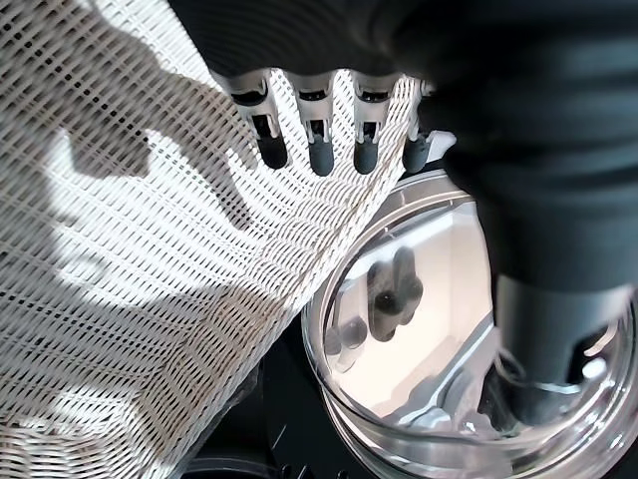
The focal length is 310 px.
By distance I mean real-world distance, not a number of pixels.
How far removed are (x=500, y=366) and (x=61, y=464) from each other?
26.5cm

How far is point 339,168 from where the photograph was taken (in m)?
0.268

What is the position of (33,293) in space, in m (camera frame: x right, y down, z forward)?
(-0.170, 0.021, 0.181)

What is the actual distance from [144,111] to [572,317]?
0.728 ft

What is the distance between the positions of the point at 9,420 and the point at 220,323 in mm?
135

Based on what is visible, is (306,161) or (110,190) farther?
(306,161)

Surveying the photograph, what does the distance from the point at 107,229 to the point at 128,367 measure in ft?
0.335

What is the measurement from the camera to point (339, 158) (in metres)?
0.270

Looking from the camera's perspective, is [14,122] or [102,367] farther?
[102,367]

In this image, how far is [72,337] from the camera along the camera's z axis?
19.9 cm

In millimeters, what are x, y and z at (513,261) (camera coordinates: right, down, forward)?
(40, 1, 67)

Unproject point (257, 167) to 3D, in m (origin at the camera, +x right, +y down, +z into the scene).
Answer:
(-0.052, -0.069, 0.238)

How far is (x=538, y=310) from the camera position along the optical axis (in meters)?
0.070

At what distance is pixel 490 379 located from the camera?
96 mm

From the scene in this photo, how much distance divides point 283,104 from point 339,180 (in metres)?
0.072

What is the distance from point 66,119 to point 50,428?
0.195 m

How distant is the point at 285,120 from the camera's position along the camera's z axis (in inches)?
9.43

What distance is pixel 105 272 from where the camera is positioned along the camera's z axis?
0.200m

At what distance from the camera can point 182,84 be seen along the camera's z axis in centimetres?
19.2

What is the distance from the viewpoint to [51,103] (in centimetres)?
16.1
